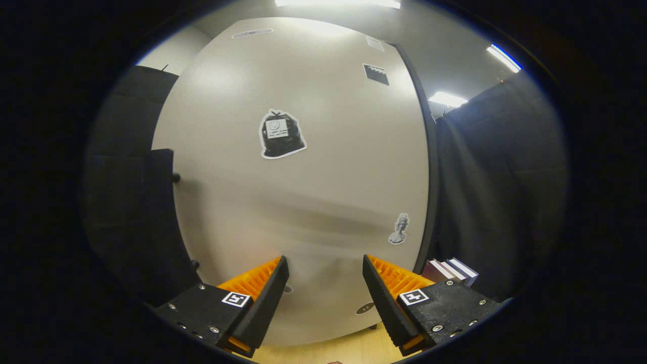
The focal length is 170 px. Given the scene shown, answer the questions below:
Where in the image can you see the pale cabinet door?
(293, 166)

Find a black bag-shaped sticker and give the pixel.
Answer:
[281, 134]

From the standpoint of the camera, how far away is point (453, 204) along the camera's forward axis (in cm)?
87.0

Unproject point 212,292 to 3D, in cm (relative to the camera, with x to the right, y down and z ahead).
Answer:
(-6.6, 6.8, 5.8)

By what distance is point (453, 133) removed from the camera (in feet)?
3.142

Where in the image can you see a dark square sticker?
(376, 74)

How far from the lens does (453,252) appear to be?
74.6cm

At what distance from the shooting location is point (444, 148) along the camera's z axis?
1.052 metres

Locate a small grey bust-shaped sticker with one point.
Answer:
(400, 229)

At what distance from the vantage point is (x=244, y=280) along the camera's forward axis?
0.091 m

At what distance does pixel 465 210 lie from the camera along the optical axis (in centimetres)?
75.3

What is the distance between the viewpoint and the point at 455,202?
86.1 cm

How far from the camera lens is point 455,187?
88.5 cm
